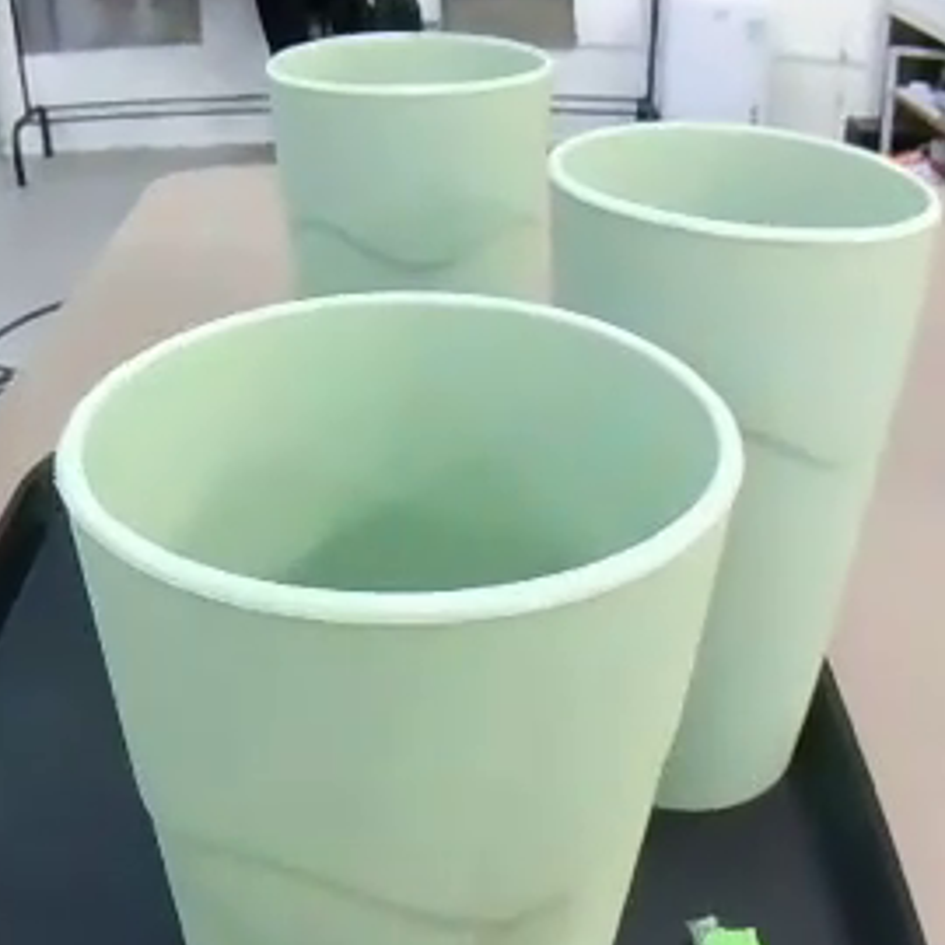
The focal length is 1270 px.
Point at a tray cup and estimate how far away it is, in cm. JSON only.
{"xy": [400, 537], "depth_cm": 21.1}
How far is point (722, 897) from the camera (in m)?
0.293
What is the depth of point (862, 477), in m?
0.259
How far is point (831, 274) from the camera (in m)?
0.220
